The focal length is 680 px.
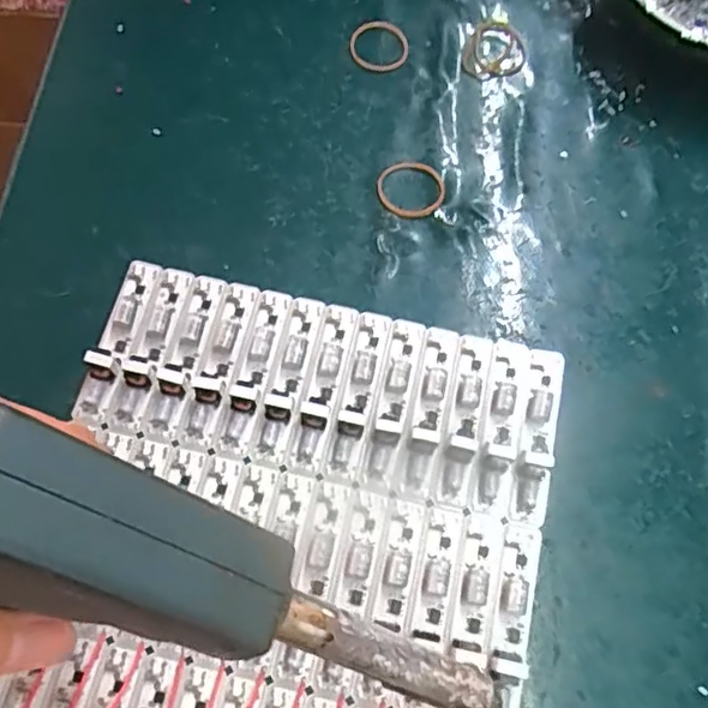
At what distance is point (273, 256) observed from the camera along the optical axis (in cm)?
30.7

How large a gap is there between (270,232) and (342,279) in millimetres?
41

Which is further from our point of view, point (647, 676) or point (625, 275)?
point (625, 275)

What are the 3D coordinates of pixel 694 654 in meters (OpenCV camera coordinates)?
(0.126, 0.111, 0.250)

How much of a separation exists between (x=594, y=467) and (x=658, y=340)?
67 millimetres

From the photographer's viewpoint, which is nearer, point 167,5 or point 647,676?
point 647,676

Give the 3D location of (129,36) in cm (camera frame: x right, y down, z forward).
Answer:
(-11.7, -16.5, 35.1)

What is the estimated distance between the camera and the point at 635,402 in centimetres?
28.6

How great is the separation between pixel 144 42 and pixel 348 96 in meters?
0.11

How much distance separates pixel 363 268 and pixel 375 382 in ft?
0.18

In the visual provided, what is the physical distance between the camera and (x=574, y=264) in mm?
309

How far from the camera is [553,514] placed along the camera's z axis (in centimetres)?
26.7

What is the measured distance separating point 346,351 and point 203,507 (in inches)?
5.70

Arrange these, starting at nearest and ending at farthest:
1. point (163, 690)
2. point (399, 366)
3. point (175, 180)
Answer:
point (163, 690) < point (399, 366) < point (175, 180)

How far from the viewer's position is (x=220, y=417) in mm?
279

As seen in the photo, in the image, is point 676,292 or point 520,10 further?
point 520,10

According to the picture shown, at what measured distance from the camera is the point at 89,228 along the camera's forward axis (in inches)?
12.17

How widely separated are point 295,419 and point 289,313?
0.161 ft

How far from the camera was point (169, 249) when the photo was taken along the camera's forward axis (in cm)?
30.5

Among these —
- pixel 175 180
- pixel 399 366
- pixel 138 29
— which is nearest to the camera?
pixel 399 366

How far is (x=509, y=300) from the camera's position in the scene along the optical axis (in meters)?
0.30

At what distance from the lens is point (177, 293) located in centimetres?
29.9

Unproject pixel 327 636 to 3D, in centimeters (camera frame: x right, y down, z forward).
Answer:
(-0.7, 7.1, 17.1)
